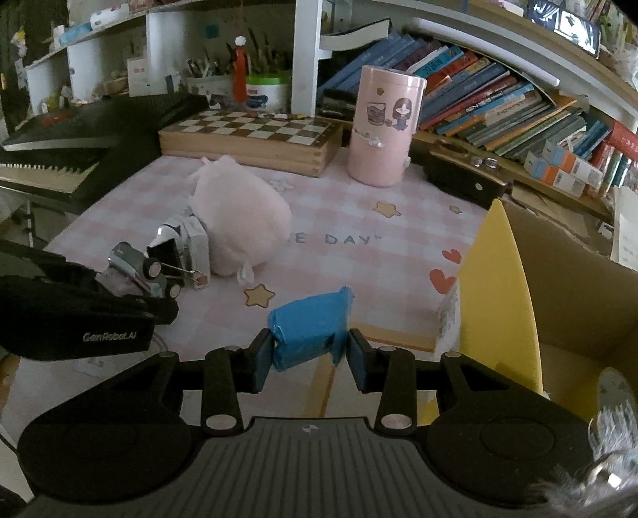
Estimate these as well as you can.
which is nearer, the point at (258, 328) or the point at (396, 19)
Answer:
point at (258, 328)
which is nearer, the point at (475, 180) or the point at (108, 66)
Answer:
point at (475, 180)
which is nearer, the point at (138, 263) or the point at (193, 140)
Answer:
point at (138, 263)
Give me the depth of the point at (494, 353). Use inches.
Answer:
4.5
